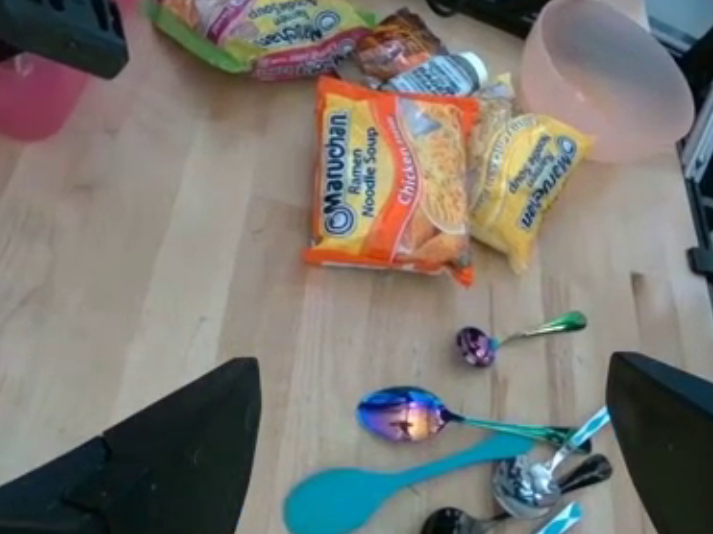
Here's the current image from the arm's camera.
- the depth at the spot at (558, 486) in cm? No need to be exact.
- ~40 cm
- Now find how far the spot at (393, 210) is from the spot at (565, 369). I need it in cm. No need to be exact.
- ~18 cm
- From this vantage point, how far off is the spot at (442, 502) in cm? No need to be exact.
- ~38 cm
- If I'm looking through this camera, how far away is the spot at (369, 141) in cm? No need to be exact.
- ~43 cm
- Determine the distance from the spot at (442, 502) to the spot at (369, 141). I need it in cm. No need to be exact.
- ~24 cm
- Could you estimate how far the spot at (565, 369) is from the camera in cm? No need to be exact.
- ~46 cm
